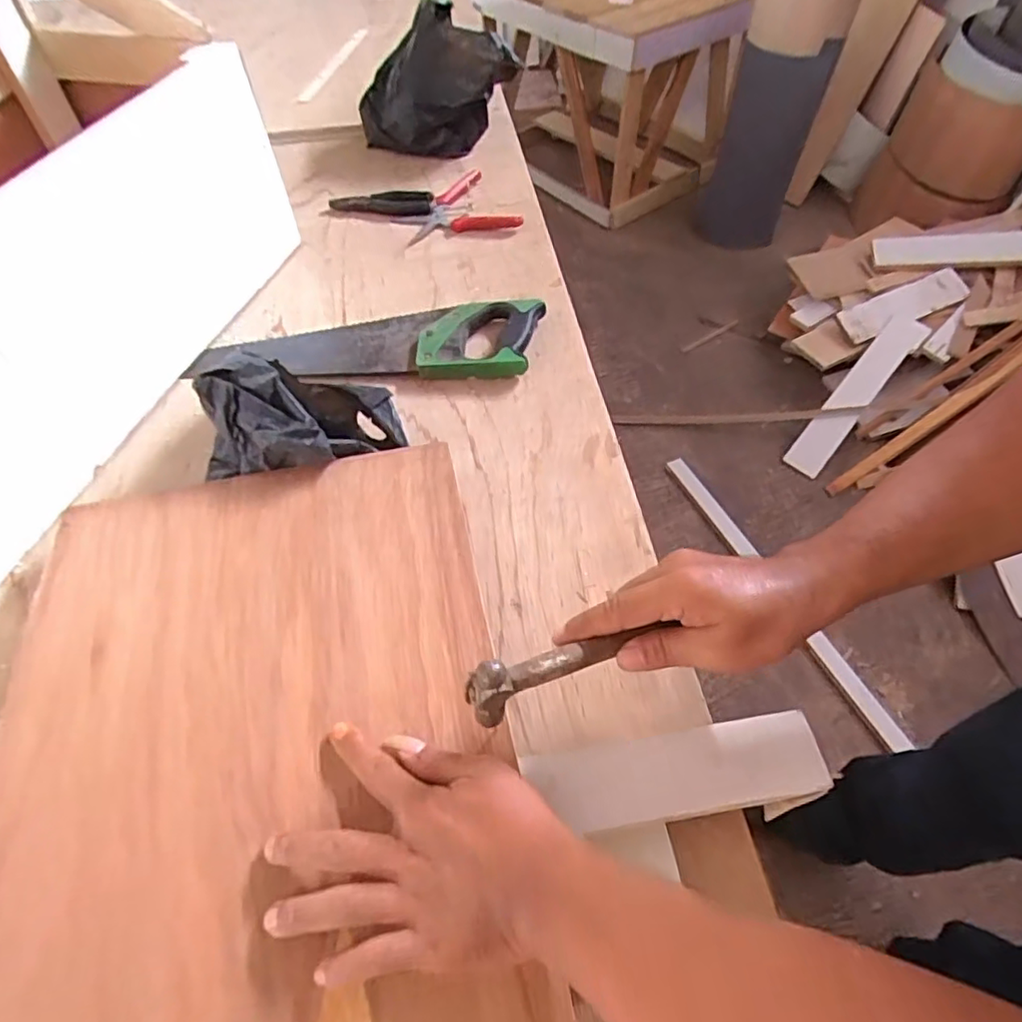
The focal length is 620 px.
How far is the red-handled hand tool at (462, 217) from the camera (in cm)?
89.5
